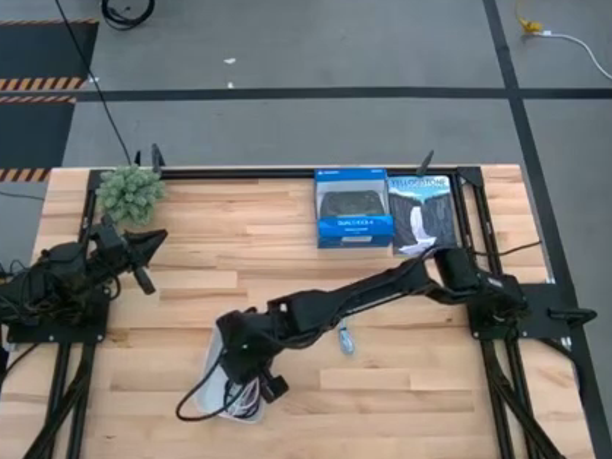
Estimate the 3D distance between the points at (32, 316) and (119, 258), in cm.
23.4
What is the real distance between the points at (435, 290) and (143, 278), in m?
0.506
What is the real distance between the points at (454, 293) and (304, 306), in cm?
22.9
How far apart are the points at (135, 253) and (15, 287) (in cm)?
21.7
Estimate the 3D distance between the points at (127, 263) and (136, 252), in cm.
2.8
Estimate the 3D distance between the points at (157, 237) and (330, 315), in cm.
39.5
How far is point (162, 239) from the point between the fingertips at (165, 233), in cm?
1.5
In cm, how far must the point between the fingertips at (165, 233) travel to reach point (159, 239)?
2.2
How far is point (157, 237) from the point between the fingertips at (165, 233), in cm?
2.3
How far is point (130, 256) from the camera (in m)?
0.881
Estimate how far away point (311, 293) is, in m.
0.747
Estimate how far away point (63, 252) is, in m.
0.790
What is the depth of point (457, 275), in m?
0.713
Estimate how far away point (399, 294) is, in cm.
71.2
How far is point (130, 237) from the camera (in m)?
0.895
